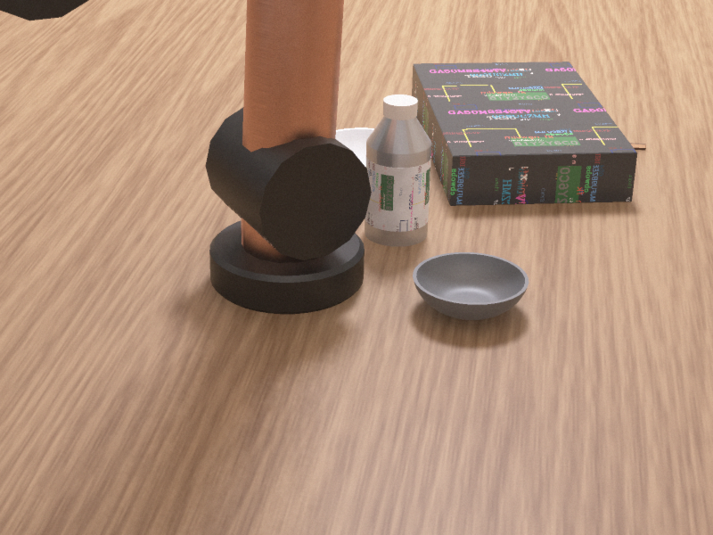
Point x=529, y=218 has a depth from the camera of 1.31 meters.
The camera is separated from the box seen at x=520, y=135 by 1.37 meters.
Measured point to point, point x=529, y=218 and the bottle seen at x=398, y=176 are 0.16 meters apart.
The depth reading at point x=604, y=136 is 1.37 meters.
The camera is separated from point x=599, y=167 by 1.33 meters.
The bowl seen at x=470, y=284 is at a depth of 1.18 meters.
